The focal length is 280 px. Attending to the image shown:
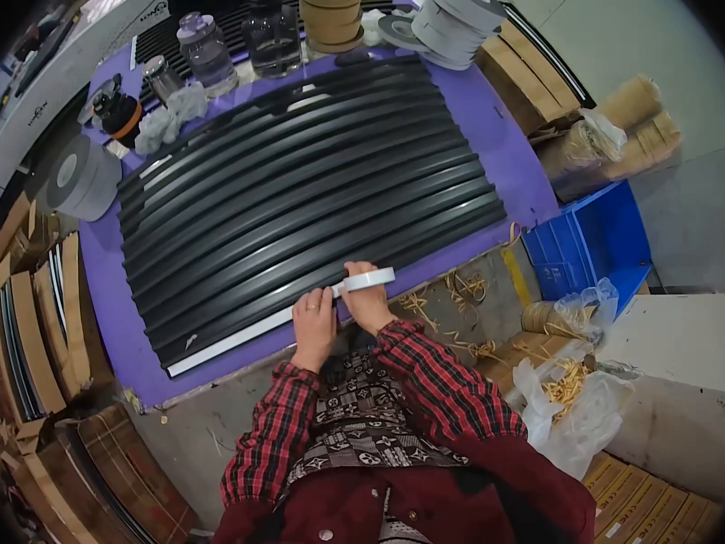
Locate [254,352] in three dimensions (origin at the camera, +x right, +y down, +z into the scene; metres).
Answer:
(-0.207, 0.152, 0.488)

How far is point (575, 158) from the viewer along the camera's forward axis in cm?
101.9

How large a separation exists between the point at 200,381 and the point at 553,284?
5.233 ft

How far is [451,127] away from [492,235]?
260 mm

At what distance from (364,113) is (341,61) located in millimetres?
169

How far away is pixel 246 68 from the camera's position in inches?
21.22

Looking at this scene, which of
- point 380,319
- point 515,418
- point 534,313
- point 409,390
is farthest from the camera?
point 534,313

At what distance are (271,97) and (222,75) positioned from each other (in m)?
0.137

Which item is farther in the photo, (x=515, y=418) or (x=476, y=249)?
(x=476, y=249)

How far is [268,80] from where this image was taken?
1.728ft

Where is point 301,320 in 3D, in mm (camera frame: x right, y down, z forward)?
(-101, 79, 452)

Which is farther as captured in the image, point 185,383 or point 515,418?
point 185,383

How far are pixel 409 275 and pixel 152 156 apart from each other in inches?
25.50

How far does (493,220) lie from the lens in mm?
557

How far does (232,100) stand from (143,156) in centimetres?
25.6

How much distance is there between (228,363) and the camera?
47.9 centimetres

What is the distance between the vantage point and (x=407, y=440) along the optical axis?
0.260 meters

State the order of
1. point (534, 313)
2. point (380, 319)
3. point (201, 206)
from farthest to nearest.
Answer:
point (534, 313) → point (201, 206) → point (380, 319)

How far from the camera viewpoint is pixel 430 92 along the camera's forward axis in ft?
1.813

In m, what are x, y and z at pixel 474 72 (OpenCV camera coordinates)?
(0.311, -0.564, 0.587)

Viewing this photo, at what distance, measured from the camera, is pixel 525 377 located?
2.544 feet

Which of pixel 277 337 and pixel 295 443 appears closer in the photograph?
pixel 295 443

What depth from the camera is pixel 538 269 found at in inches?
52.67
